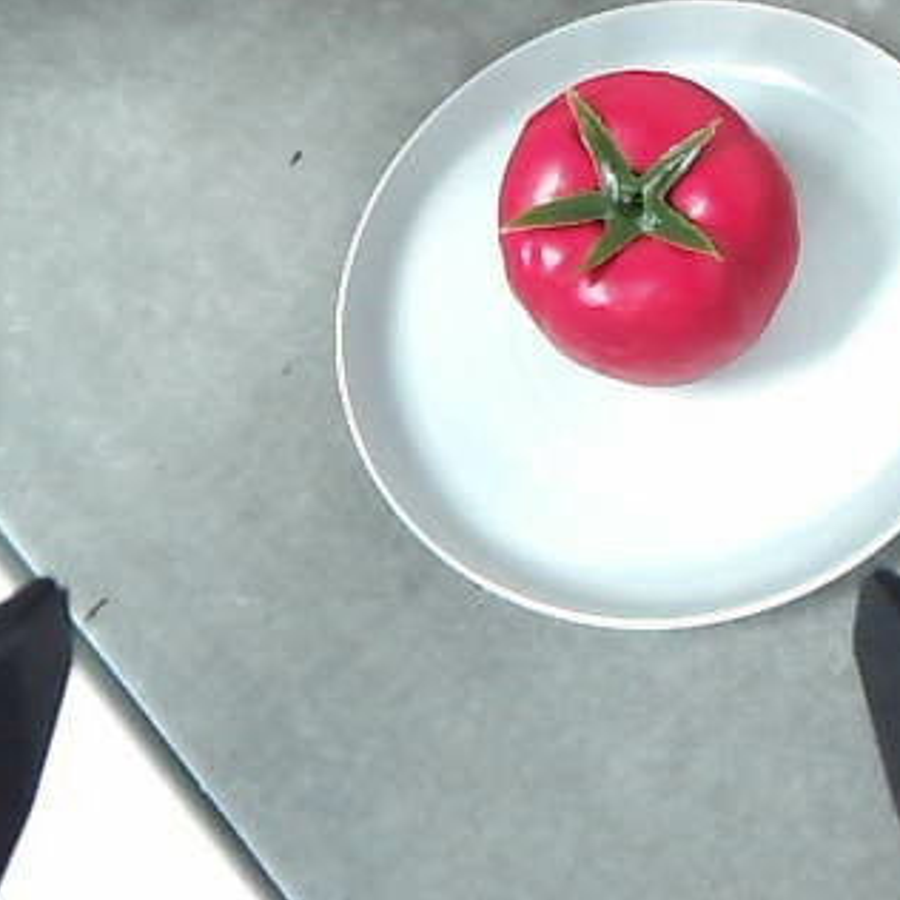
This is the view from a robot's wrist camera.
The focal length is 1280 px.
Q: With a single light equally far from each, which of the tomato at column 647, row 209 or the white plate at column 519, row 459 would shade a bigger patch of the surface behind it?
A: The white plate
Q: Which is less likely to get stuck when fed through a small hole, the tomato at column 647, row 209 or the white plate at column 519, row 459?
A: The tomato
